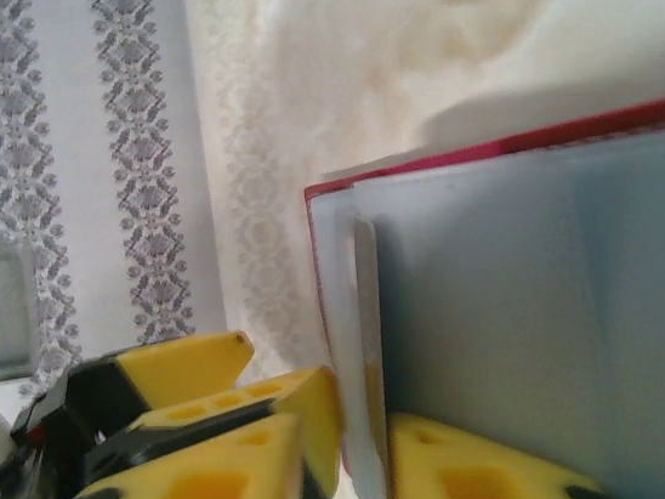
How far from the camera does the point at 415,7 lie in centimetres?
9.9

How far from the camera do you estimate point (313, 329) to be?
0.672 feet

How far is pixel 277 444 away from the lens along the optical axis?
0.253 ft

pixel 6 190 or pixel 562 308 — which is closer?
pixel 562 308

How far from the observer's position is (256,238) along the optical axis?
1.012 ft

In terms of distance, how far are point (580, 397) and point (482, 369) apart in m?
0.019

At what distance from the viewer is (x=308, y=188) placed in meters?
0.184

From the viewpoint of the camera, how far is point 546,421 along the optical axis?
6.8 cm

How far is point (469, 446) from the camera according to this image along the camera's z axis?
0.074m

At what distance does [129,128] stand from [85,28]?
12.5 centimetres

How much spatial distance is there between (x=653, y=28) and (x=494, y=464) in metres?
0.061

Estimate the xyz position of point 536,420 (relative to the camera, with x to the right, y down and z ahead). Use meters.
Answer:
(0.030, 0.025, 0.069)

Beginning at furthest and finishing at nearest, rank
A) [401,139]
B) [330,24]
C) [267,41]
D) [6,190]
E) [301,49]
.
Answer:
1. [6,190]
2. [267,41]
3. [301,49]
4. [330,24]
5. [401,139]

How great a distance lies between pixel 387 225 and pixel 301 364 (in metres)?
0.152

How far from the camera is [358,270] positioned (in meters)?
0.110

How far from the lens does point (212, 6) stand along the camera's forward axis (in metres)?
0.358

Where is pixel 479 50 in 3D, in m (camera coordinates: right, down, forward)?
(0.025, -0.034, 0.082)

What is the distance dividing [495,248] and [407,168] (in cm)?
4.2

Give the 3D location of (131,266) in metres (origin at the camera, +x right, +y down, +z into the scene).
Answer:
(-0.244, 0.021, 0.583)

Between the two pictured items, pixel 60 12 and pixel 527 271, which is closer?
pixel 527 271

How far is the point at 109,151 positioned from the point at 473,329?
59.2 cm

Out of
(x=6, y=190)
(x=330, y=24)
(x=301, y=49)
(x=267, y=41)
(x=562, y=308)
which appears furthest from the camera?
(x=6, y=190)

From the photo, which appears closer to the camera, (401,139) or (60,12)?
(401,139)
